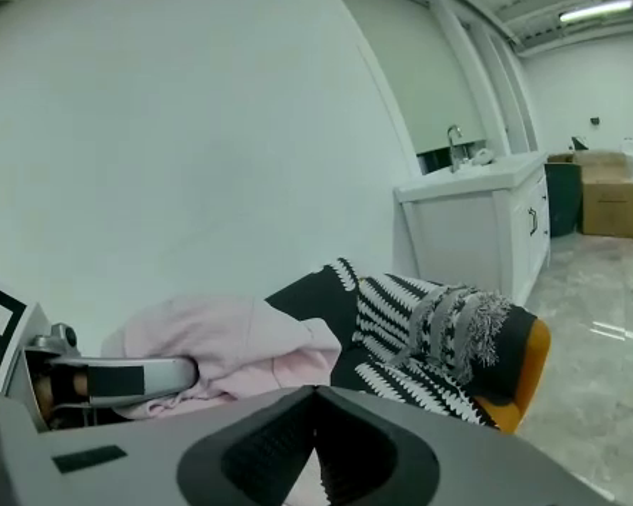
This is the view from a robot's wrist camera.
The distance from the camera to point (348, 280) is 0.75 m.
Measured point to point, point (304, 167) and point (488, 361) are 0.79 m apart.
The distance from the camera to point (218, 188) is 0.65 m.
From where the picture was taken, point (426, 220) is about 0.86 m away.
